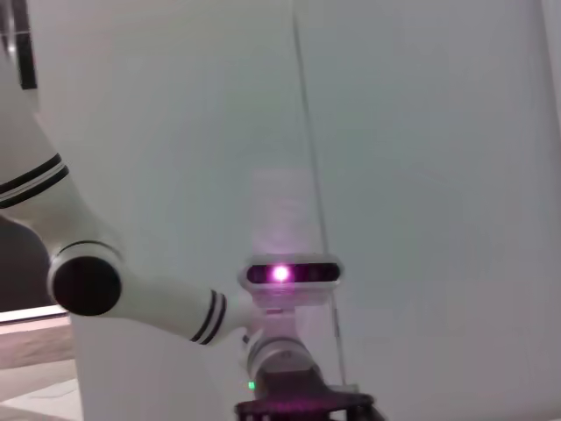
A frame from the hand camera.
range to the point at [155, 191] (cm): 76.4
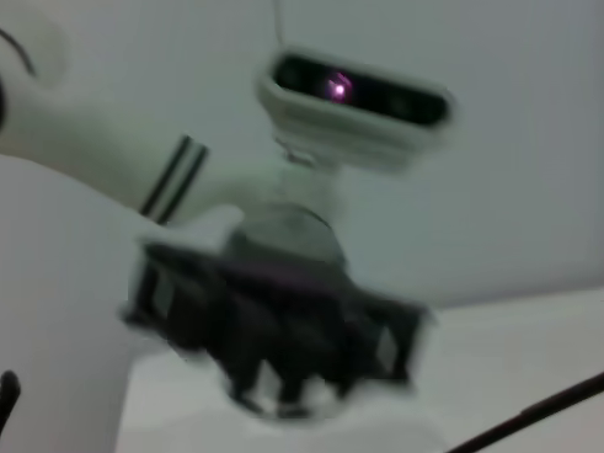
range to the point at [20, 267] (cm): 76.4
